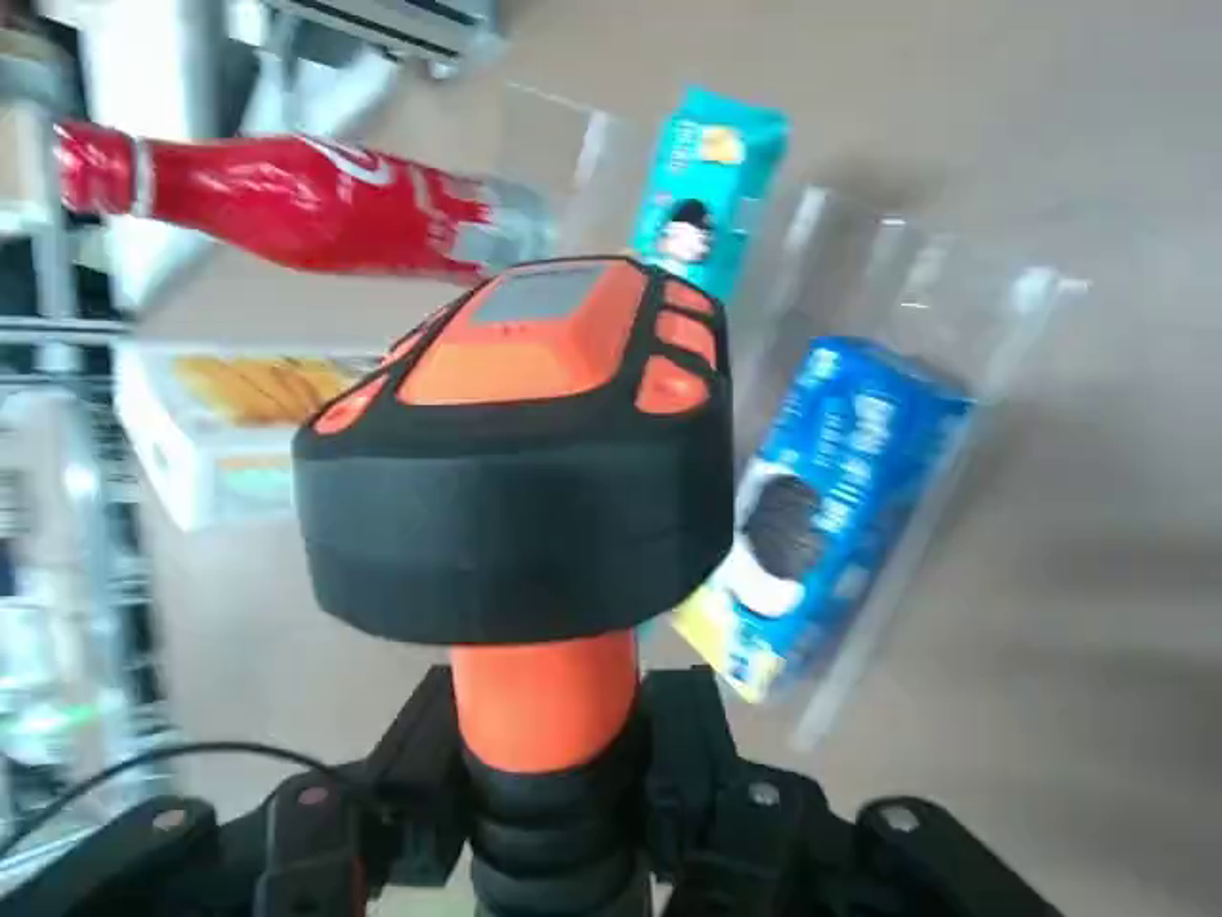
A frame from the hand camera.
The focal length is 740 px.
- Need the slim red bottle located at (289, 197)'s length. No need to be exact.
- 0.18 m
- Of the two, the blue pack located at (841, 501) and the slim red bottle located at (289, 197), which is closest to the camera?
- the slim red bottle
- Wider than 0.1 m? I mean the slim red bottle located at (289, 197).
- no
